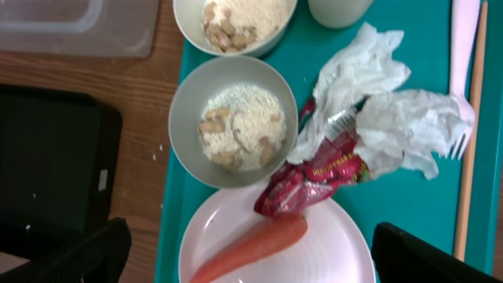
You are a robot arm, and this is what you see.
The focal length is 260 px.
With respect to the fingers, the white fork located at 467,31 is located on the right.
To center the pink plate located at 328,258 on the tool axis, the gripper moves 7.4 centimeters right and 13.6 centimeters down.
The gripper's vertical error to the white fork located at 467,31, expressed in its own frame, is 6.2 centimeters up.
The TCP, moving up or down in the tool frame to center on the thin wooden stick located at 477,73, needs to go 2.7 centimeters up.
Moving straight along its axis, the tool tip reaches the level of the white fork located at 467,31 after 17.9 centimeters.
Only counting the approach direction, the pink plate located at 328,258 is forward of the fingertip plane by 10.0 centimeters.
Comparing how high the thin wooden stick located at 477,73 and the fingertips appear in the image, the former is higher.
